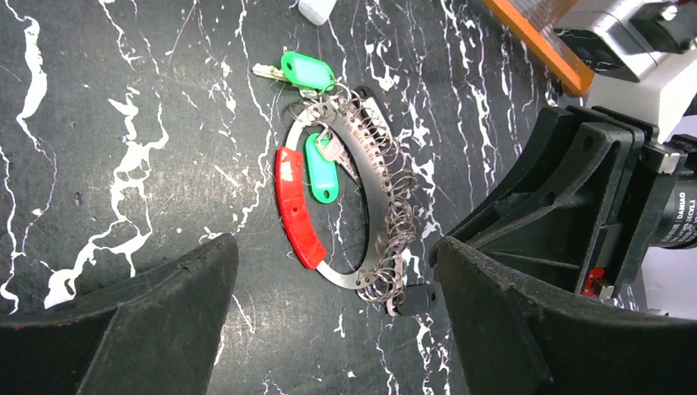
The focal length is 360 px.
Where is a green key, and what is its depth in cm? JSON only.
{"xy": [323, 168], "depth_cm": 24.7}
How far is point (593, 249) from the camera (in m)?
0.19
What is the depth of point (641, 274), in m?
0.58
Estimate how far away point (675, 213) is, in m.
0.18
